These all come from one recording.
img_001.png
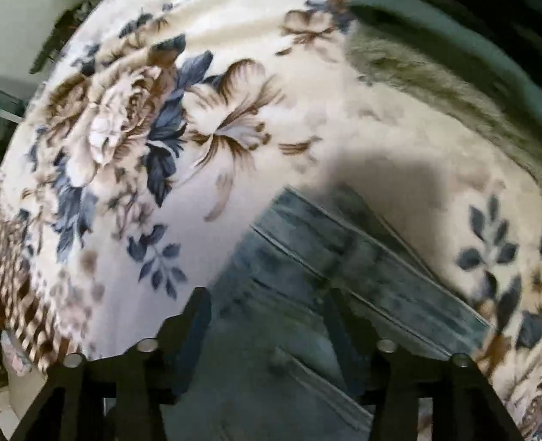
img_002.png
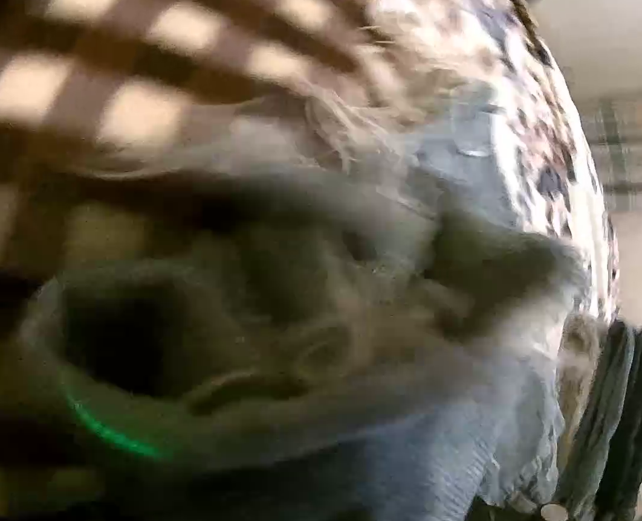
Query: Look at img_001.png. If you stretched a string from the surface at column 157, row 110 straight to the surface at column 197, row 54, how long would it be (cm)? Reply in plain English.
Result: Taking depth into account, the surface at column 157, row 110 and the surface at column 197, row 54 are 7 cm apart.
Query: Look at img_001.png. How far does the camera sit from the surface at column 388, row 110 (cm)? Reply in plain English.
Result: Judging by eye, the surface at column 388, row 110 is 18 cm from the camera.
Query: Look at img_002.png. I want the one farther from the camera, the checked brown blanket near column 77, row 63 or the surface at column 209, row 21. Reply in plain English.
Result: Of the checked brown blanket near column 77, row 63 and the surface at column 209, row 21, the one farther from the camera is the surface at column 209, row 21.
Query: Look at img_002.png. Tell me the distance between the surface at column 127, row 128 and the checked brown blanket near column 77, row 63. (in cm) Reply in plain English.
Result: The real-world distance between the surface at column 127, row 128 and the checked brown blanket near column 77, row 63 is approximately 3 cm.
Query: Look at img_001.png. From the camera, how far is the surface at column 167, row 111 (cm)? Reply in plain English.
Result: Looking through the camera, the surface at column 167, row 111 is about 23 cm away.
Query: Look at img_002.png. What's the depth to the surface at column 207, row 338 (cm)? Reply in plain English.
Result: Judging by eye, the surface at column 207, row 338 is 7 cm from the camera.
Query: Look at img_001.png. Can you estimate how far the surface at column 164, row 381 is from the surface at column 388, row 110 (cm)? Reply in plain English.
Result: As the crow flies, the surface at column 388, row 110 to the surface at column 164, row 381 is 22 cm.
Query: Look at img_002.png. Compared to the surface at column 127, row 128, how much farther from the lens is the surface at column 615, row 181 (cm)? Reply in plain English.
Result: The range offset of the surface at column 615, row 181 beyond the surface at column 127, row 128 is 129 cm.
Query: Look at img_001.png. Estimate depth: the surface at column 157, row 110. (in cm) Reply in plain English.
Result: The z-distance from the camera to the surface at column 157, row 110 is 23 cm.
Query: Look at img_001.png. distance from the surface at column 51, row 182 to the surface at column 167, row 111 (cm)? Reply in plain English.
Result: distance from the surface at column 51, row 182 to the surface at column 167, row 111 is roughly 21 cm
